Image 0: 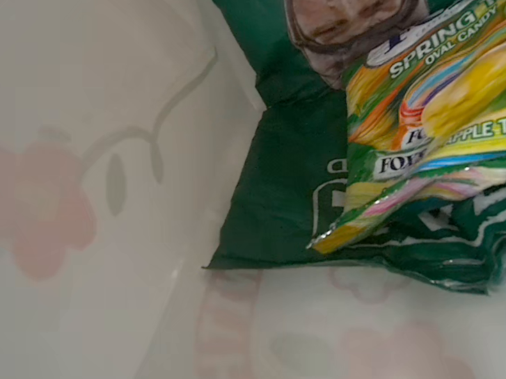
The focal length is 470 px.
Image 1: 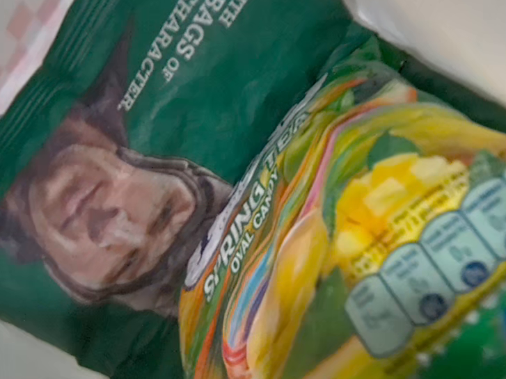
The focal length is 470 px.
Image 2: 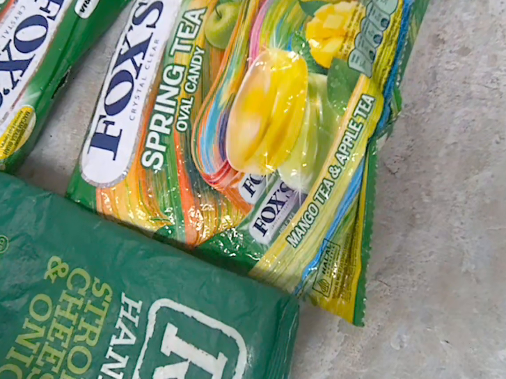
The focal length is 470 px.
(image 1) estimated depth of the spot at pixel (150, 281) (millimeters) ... 208
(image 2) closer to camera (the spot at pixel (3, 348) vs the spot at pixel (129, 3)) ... spot at pixel (3, 348)
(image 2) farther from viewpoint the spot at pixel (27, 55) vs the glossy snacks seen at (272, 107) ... spot at pixel (27, 55)
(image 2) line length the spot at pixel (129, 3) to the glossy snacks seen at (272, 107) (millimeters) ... 124
